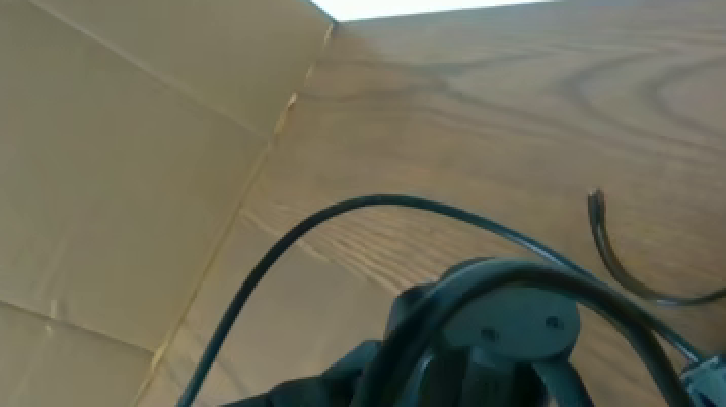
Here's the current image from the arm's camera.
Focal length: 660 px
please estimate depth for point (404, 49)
around 34.7 in
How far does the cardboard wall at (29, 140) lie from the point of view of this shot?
around 33.5 in
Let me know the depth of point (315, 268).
around 31.9 in
